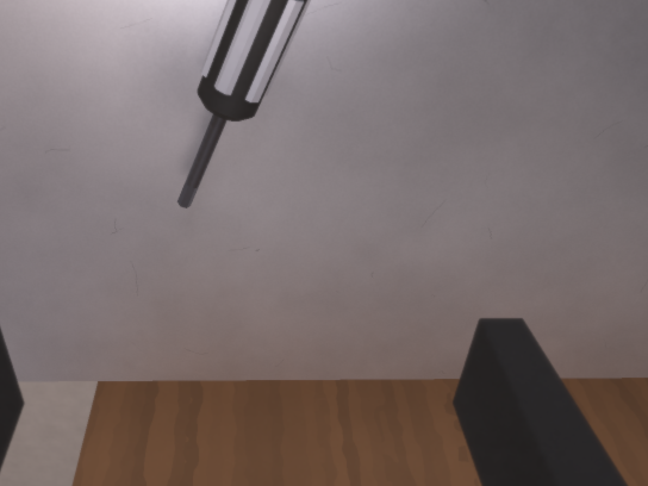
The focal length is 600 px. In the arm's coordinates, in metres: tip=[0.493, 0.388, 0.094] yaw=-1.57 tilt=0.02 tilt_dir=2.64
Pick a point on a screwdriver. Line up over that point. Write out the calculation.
Screwdriver: pixel (247, 50)
Going straight down, the gripper lands at: (242, 98)
Gap right in the picture ≈ 0.001 m
Gap up in the picture ≈ 0.015 m
Picture right, in the arm's axes = (cos(yaw), sin(yaw)) = (cos(-1.57), sin(-1.57)) = (0.001, -1.000)
Picture up, in the arm's axes = (-sin(yaw), cos(yaw)) = (1.000, 0.001)
Move = gap right × picture right + gap up × picture up = 0.001 × (0.001, -1.000) + 0.015 × (1.000, 0.001) = (0.015, -0.001) m
New position = tip + move = (0.493, 0.388) + (0.015, -0.001) = (0.508, 0.387) m
Distance to move = √(0.015² + (-0.001)²) = 0.015 m
Lined up before the move (within 0.02 m)? 0.015 < 0.02, so yes
